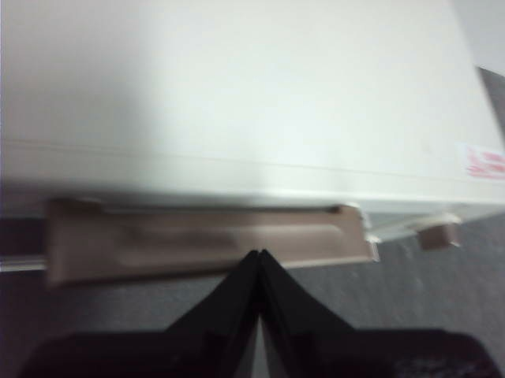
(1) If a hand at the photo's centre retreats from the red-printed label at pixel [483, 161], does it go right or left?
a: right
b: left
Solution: b
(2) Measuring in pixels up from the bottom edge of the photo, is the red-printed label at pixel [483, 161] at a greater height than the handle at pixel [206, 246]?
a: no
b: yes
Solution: b
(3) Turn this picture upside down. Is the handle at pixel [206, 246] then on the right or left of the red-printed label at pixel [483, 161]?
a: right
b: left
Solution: a
